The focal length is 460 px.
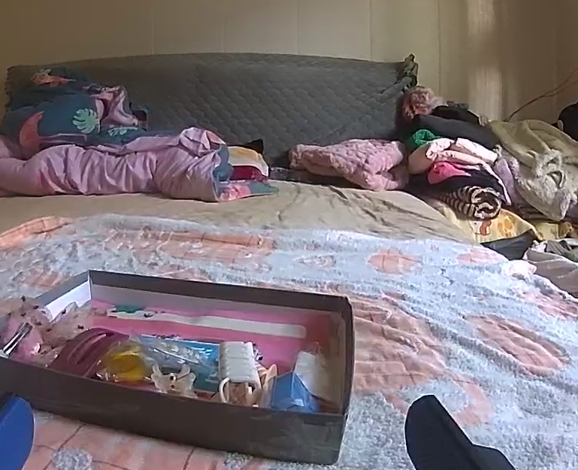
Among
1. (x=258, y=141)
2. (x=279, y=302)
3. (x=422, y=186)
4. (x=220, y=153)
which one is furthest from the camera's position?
(x=258, y=141)

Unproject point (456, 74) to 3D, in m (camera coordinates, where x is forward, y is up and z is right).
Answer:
(2.319, 0.878, 0.938)

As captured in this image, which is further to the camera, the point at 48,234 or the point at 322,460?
the point at 48,234

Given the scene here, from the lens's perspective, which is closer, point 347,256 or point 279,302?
point 279,302

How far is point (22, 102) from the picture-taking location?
1677mm

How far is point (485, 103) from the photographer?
234.5 cm

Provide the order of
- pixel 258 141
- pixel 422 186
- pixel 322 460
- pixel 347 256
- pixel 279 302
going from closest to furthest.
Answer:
pixel 322 460 < pixel 279 302 < pixel 347 256 < pixel 422 186 < pixel 258 141

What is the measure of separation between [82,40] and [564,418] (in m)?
2.696

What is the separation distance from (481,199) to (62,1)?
241.4 centimetres

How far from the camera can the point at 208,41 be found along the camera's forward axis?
90.07 inches

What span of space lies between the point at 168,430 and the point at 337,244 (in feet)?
1.966

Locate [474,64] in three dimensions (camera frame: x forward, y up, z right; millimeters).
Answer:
(2303, 948, 1053)

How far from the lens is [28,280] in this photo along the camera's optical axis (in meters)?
0.561

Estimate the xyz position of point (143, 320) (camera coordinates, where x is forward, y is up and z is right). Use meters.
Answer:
(0.464, -0.090, -0.152)

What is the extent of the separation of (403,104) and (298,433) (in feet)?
6.805

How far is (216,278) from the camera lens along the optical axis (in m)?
0.628

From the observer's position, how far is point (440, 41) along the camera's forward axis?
7.492ft

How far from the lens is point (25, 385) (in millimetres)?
283

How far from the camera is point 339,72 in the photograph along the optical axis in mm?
2175

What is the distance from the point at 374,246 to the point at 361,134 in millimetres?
1392

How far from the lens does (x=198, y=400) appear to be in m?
0.267

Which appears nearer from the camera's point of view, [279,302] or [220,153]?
[279,302]

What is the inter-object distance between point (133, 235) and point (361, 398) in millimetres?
603
